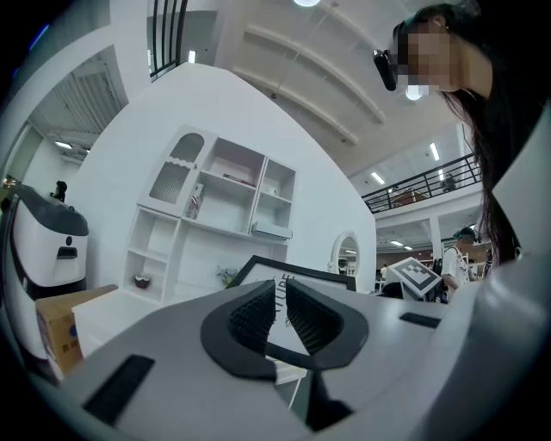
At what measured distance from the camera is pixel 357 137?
464.6 centimetres

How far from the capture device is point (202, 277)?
2.706 feet

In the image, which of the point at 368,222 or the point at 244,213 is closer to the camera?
the point at 244,213

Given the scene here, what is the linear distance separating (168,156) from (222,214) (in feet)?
1.877

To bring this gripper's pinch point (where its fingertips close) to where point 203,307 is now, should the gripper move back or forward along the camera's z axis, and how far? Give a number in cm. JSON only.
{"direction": "back", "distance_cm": 4.8}

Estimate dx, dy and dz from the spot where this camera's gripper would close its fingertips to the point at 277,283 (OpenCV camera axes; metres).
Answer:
(-0.008, 0.058, 0.100)

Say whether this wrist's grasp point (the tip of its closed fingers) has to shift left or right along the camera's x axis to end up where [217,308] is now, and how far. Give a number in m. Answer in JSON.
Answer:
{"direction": "left", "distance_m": 0.043}

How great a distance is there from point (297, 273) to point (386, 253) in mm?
8029

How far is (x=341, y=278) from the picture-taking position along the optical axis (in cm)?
20.1

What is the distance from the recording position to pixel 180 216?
2.095ft

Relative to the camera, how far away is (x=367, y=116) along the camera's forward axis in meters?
3.682

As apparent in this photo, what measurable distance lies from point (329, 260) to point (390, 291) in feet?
4.637

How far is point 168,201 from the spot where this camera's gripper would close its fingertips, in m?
0.833

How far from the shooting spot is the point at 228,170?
3.580 ft

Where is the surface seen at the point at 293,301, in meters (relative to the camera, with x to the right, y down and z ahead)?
(0.013, 0.068, 0.095)

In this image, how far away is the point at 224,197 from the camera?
1.026 metres

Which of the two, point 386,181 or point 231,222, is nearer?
point 231,222

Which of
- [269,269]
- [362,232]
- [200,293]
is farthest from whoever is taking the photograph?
[362,232]

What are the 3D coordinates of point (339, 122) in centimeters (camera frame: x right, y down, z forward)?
(254.8, -395.1, 431.8)

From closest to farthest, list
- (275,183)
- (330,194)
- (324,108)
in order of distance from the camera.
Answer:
(275,183), (330,194), (324,108)

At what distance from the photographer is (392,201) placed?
11.983 feet

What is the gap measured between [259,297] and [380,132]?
6.933m

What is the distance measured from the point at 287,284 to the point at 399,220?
4.903 m

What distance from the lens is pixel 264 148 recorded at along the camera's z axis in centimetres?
133.9

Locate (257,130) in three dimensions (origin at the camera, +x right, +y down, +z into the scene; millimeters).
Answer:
(-232, -1048, 1358)

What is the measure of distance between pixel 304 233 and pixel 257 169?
77.3 centimetres
